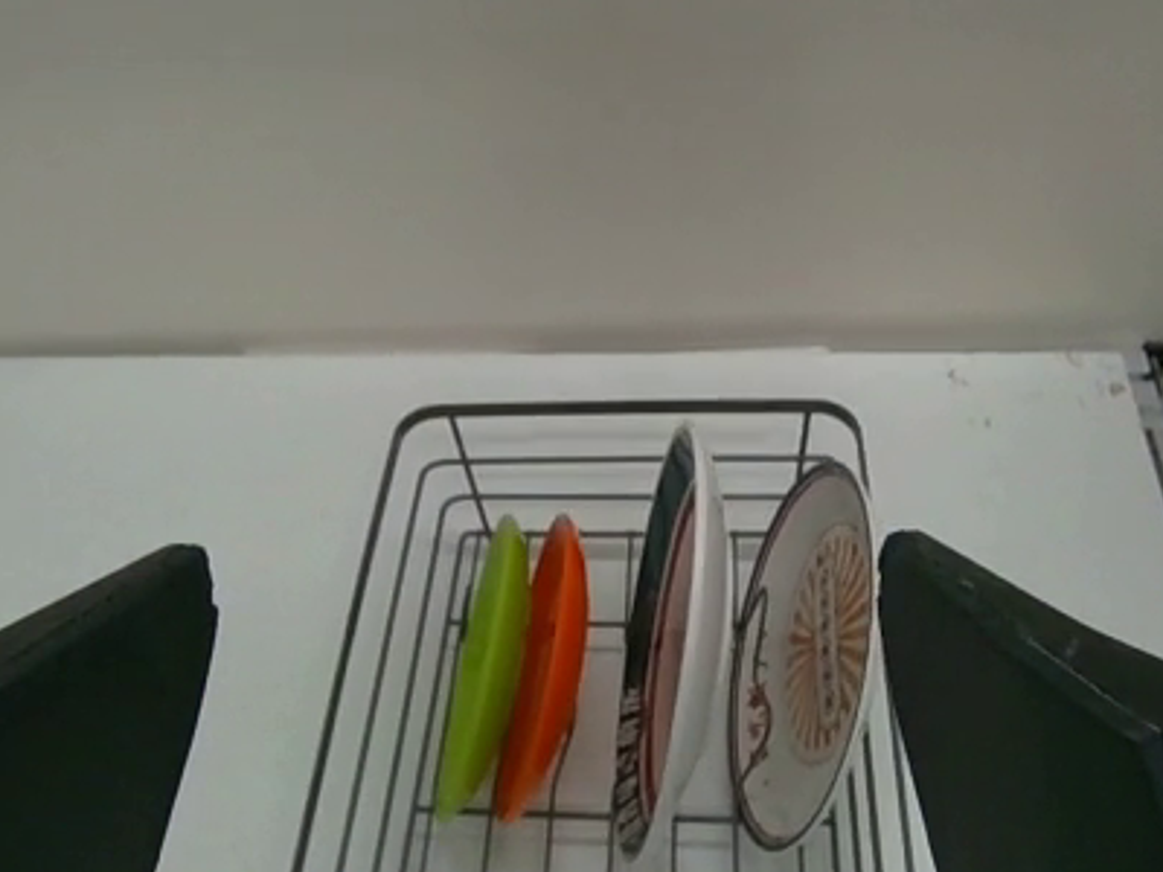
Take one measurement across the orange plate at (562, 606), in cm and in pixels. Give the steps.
Actual size ≈ 12.9 cm
Opposite edges: (525, 807), (575, 526)
Size in pixels = √((575 − 525)² + (807 − 526)²) = 285 px
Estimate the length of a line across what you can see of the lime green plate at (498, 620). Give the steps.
Actual size ≈ 13.9 cm
Opposite edges: (456, 815), (519, 529)
Size in pixels = √((519 − 456)² + (815 − 529)²) = 293 px
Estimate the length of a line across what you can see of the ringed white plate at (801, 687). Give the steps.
Actual size ≈ 17.6 cm
Opposite edges: (782, 848), (828, 464)
Size in pixels = √((828 − 782)² + (848 − 464)²) = 387 px
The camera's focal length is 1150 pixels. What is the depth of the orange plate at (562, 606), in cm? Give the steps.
Distance = focal length × actual size ÷ size in pixels = 1150 × 12.9 ÷ 285 = 52.1 cm
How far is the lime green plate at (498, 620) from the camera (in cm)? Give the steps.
Distance = focal length × actual size ÷ size in pixels = 1150 × 13.9 ÷ 293 = 54.6 cm
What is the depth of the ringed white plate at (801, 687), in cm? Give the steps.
Distance = focal length × actual size ÷ size in pixels = 1150 × 17.6 ÷ 387 = 52.3 cm
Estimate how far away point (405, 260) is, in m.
0.772
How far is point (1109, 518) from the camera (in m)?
0.671
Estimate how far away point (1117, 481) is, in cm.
68.8
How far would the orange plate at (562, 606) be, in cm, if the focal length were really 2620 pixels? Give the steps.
Distance = focal length × actual size ÷ size in pixels = 2620 × 12.9 ÷ 285 = 118.6 cm
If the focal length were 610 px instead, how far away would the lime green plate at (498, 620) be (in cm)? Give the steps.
Distance = focal length × actual size ÷ size in pixels = 610 × 13.9 ÷ 293 = 28.9 cm
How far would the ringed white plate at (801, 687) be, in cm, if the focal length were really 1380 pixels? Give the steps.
Distance = focal length × actual size ÷ size in pixels = 1380 × 17.6 ÷ 387 = 62.8 cm
